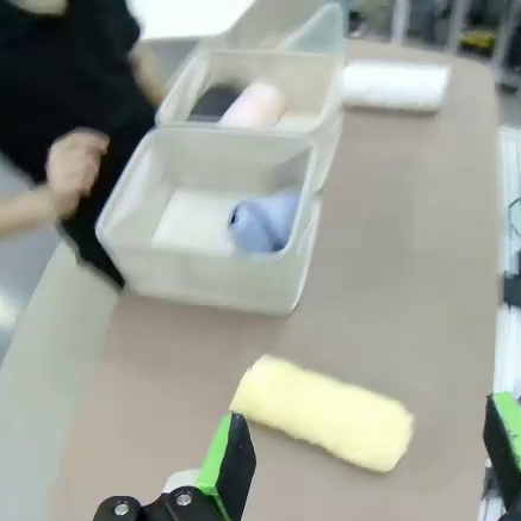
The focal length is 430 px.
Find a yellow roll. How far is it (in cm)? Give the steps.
Position in the image: (361, 426)
Endpoints: (242, 379), (407, 445)
Size in the image = √((407 − 242)² + (445 − 379)²) = 178 px
Physical size ≈ 21.7 cm
Depth = focal length × physical size / size in the image = 430 × 21.7 / 178 = 52.4 cm
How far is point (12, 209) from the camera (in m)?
0.580
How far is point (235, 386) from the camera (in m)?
0.587
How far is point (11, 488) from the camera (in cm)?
124.3
